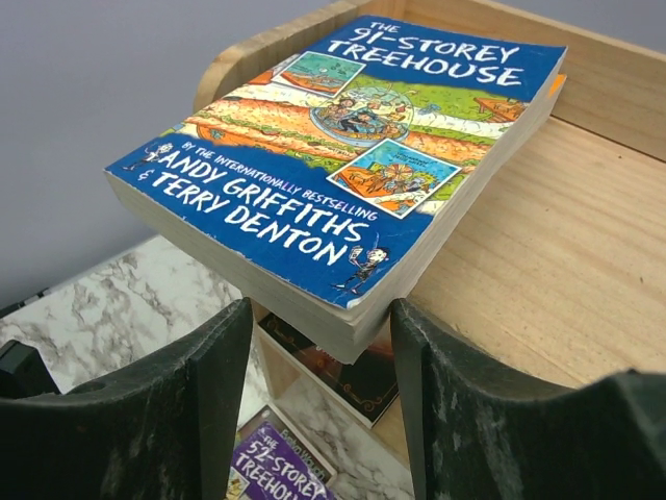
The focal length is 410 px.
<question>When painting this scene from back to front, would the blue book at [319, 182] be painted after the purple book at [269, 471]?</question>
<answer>Yes</answer>
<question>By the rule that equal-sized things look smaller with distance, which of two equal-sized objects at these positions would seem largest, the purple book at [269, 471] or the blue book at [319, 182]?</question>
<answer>The blue book</answer>
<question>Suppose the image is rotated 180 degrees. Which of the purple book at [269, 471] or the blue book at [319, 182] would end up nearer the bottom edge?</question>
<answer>The blue book</answer>
